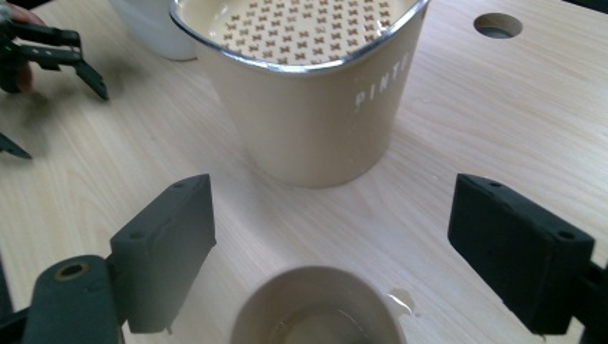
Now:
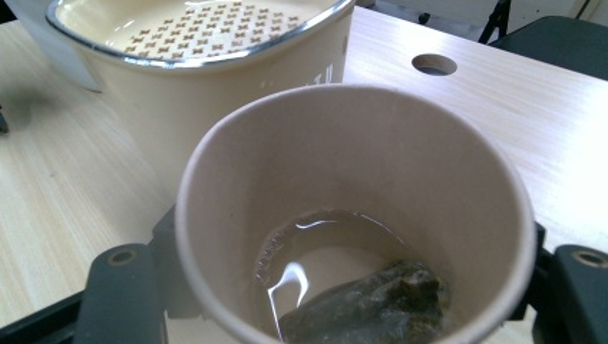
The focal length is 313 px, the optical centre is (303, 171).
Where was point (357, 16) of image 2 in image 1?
out of view
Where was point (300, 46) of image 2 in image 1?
[388, 45]
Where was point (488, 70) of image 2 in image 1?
[557, 31]
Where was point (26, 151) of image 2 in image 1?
[127, 117]
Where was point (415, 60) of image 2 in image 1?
[477, 21]
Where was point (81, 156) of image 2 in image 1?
[172, 122]
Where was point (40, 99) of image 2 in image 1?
[127, 68]
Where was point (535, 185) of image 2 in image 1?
[591, 156]
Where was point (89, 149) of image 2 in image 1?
[177, 116]
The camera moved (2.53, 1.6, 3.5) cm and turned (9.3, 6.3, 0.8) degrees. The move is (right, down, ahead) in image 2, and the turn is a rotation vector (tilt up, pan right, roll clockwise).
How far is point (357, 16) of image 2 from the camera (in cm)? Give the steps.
Match in image 1: out of view, so can't triangulate
Estimated depth: about 45.1 cm
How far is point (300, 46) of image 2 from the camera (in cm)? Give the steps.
Match in image 1: (388, 45)
Lens distortion: small
Corrected for the turn = (388, 45) rotated by (-9.3, -6.3, -0.8) degrees = (347, 102)
Disparity in y = 102 - 46 = 56 px
Pixels from centre = 102 - 171 = -69 px
Depth = (focal length * move down - pixels from centre * move ahead) / disparity = (313 * 1.6 - (-69) * 3.5) / 56 = (500.8 - (-241.5)) / 56 = 742.3 / 56 = 13.3 cm
